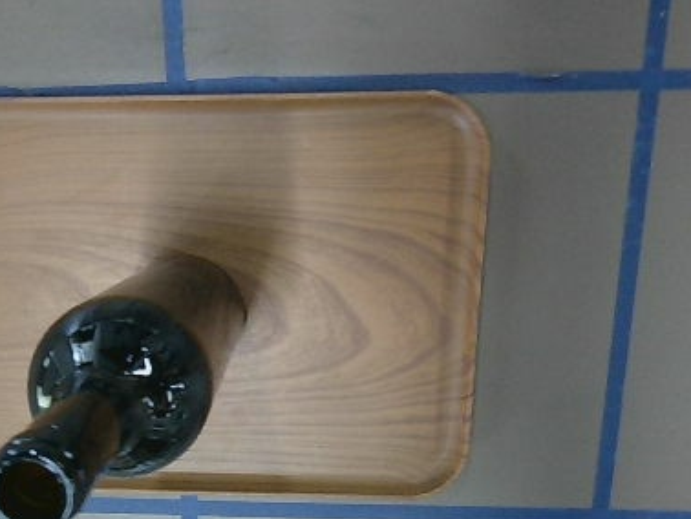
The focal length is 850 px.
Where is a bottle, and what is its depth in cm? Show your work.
Position in the image: (128, 370)
Edge pixels: (64, 316), (154, 469)
Apparent span = √((154 − 64)² + (469 − 316)²) = 178 px
Real span ≈ 6.9 cm
Depth = focal length × real span ÷ apparent span = 850 × 6.9 ÷ 178 = 32.9 cm
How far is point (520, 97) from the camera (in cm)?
44.2
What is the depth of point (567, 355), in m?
0.477
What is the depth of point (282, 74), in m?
0.451
